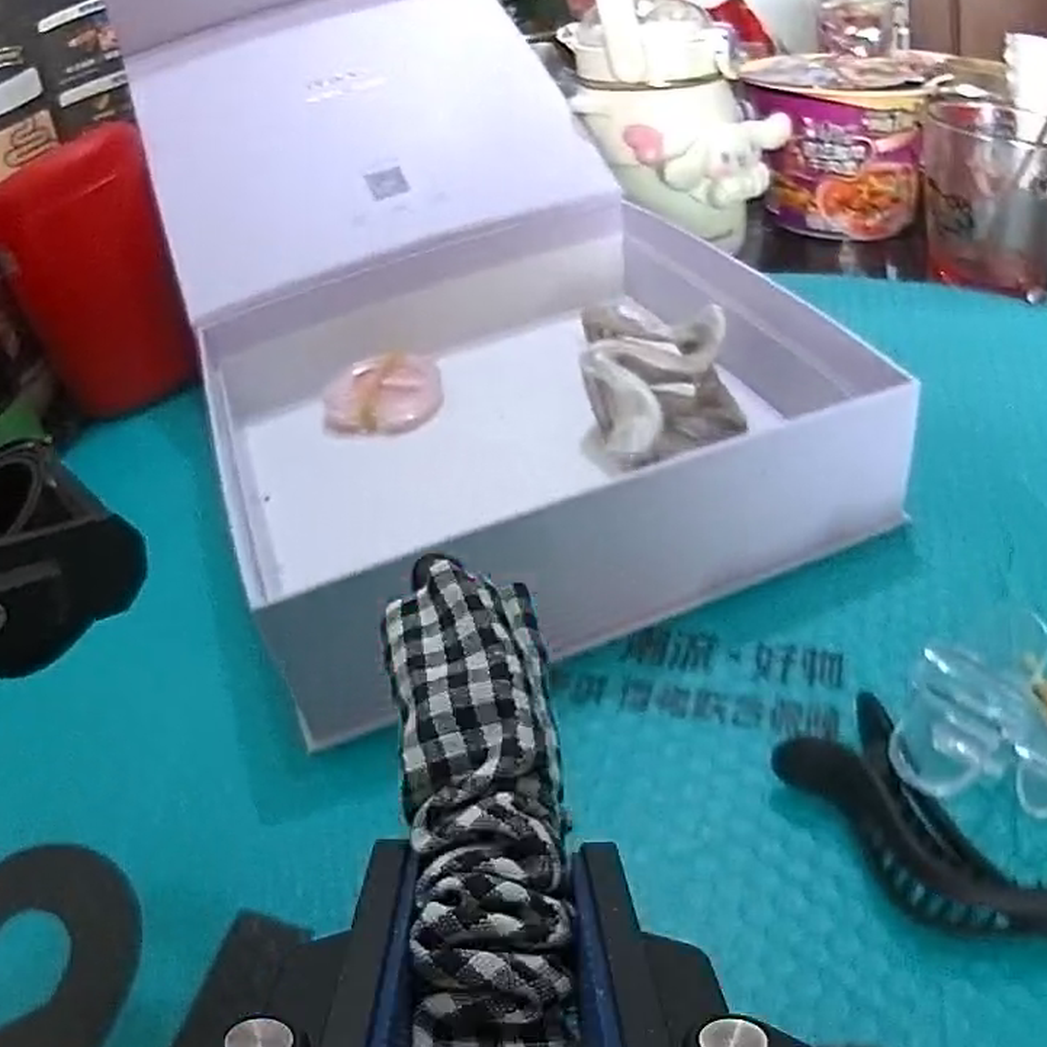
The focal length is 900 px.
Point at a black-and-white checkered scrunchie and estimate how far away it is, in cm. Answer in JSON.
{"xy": [461, 641], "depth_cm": 13.2}
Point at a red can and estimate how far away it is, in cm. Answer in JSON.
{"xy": [74, 221], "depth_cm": 38.2}
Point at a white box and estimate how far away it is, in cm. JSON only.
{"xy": [372, 174], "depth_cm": 40.0}
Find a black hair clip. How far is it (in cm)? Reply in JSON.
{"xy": [937, 876], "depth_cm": 18.7}
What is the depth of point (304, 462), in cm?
37.8
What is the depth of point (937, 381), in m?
0.34
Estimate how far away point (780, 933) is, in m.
0.20
